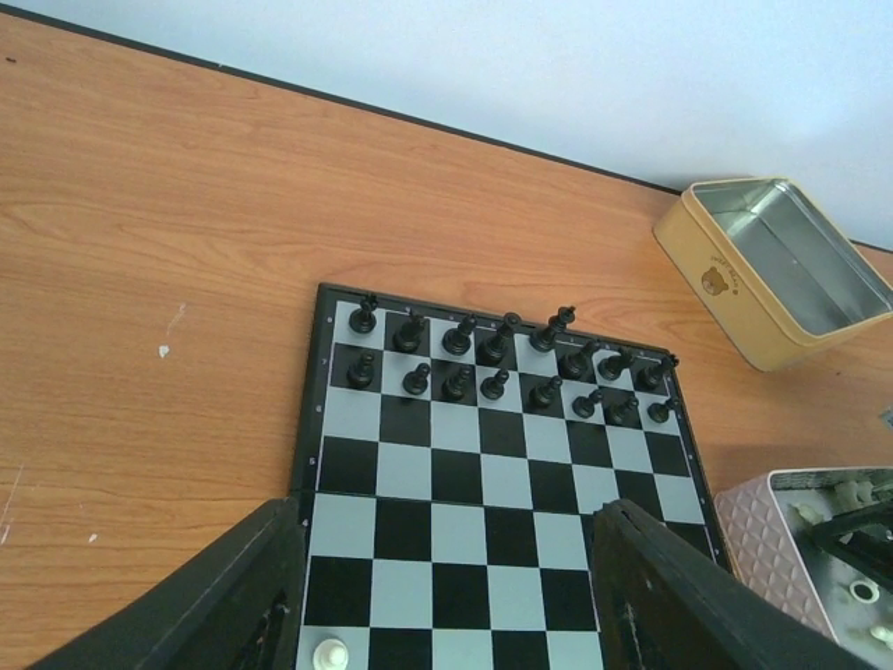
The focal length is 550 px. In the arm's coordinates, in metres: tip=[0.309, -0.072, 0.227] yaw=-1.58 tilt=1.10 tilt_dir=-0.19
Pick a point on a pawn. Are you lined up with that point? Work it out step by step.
Pawn: pixel (494, 384)
Where the gripper would land if lowered vertically: (305, 658)
Error right in the image ≈ 0.096 m
Error up in the image ≈ 0.158 m
Image right, in the arm's axes = (cos(yaw), sin(yaw)) = (cos(-1.58), sin(-1.58)) = (-0.009, -1.000)
Image up, in the arm's axes = (-sin(yaw), cos(yaw)) = (1.000, -0.009)
Move = error right × image right + error up × image up = 0.096 × (-0.009, -1.000) + 0.158 × (1.000, -0.009) = (0.157, -0.097) m
Goal = tip + move = (0.309, -0.072) + (0.157, -0.097) = (0.466, -0.169) m
Distance to move = √(0.157² + (-0.097)²) = 0.185 m
Lined up (within 0.02 m)? 0.185 ≥ 0.02, so no
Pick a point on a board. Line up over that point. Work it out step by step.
Board: pixel (448, 510)
Where the gripper would land if lowered vertically: (305, 658)
Error right in the image ≈ 0.068 m
Error up in the image ≈ 0.076 m
Image right, in the arm's axes = (cos(yaw), sin(yaw)) = (cos(-1.58), sin(-1.58)) = (-0.009, -1.000)
Image up, in the arm's axes = (-sin(yaw), cos(yaw)) = (1.000, -0.009)
Move = error right × image right + error up × image up = 0.068 × (-0.009, -1.000) + 0.076 × (1.000, -0.009) = (0.075, -0.069) m
Goal = tip + move = (0.309, -0.072) + (0.075, -0.069) = (0.384, -0.141) m
Distance to move = √(0.075² + (-0.069)²) = 0.102 m
Lined up already (within 0.02 m)? 0.102 ≥ 0.02, so no
